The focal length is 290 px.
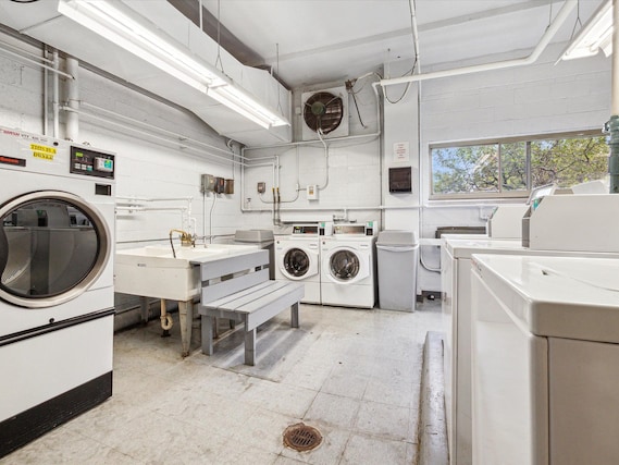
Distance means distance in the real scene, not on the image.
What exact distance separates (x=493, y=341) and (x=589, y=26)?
248 centimetres

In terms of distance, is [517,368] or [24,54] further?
[24,54]

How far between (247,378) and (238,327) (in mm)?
1043

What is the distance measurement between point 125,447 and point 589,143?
213 inches

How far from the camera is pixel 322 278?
3.90m

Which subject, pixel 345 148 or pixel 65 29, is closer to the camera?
pixel 65 29

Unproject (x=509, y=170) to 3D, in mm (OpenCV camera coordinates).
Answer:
(2732, -846, 3858)

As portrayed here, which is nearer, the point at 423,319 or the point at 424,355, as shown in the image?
the point at 424,355

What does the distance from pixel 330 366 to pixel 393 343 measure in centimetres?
77

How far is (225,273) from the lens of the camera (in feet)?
8.49

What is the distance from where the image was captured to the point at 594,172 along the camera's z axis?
351 cm

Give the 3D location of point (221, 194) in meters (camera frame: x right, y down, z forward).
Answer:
(-1.41, -0.61, 4.61)

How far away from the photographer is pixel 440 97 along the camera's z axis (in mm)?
4026

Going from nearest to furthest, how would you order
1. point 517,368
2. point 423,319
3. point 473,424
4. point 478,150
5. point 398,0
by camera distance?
point 517,368, point 473,424, point 398,0, point 423,319, point 478,150

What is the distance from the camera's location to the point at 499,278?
528 mm

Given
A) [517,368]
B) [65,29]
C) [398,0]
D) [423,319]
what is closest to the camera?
[517,368]

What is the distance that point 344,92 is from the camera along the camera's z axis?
438cm

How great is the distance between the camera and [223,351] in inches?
101

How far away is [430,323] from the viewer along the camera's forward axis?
323cm

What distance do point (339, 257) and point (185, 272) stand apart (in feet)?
7.07

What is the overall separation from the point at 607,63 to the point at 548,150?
3.59ft

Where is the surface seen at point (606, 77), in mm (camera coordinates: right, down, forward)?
(3570, -1856, 3381)

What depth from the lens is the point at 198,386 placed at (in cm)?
203
